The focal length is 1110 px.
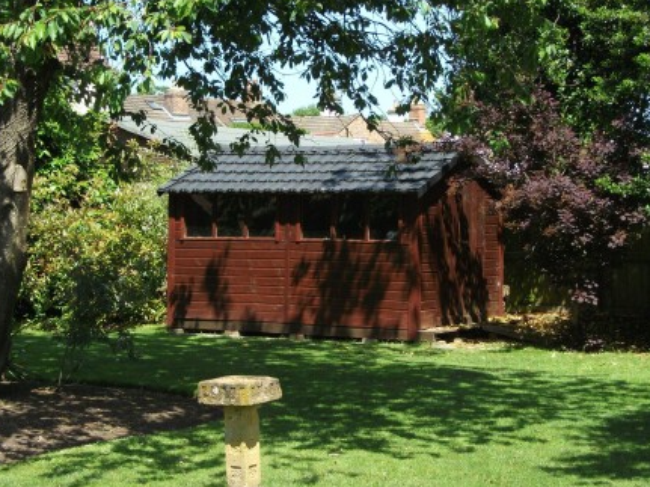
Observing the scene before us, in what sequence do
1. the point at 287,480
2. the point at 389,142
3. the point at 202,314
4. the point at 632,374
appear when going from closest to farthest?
the point at 287,480, the point at 389,142, the point at 632,374, the point at 202,314

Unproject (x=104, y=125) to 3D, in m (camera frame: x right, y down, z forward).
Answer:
(-2.54, -1.36, 12.81)

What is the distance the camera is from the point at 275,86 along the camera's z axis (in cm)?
1270

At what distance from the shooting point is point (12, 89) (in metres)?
8.89

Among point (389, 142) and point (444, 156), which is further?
point (444, 156)

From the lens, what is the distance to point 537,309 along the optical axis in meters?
22.9

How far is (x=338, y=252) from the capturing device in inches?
748

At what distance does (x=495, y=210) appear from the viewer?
19.6 meters

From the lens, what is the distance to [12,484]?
315 inches

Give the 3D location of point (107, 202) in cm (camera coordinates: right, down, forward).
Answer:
(-447, -84, 2282)

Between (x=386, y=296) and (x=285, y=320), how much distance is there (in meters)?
2.04

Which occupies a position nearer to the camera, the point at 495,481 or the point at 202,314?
the point at 495,481

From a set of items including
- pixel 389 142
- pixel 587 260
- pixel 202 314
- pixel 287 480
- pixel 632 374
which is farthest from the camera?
pixel 202 314

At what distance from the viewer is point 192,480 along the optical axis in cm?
817

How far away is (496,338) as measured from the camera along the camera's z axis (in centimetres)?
1964

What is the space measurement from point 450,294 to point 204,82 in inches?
331

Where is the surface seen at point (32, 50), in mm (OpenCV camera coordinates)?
(-2214, -1461, 8390)

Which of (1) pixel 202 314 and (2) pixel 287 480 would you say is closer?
(2) pixel 287 480

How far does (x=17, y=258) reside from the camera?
11084mm

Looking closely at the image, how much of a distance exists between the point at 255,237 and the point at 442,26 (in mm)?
9331

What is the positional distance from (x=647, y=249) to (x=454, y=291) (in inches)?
152

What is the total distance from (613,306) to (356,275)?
5231 millimetres

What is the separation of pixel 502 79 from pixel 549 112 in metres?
6.39
